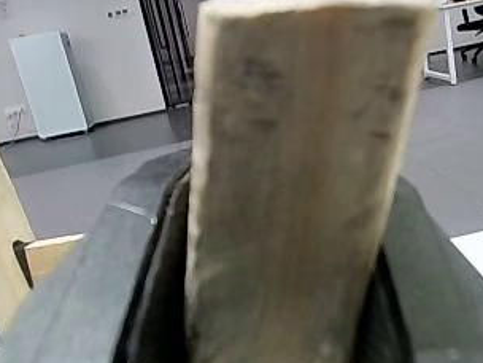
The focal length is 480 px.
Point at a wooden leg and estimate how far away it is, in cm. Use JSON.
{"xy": [307, 77], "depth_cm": 5.6}
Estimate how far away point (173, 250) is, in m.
0.066
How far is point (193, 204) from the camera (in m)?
0.062
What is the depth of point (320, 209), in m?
0.061
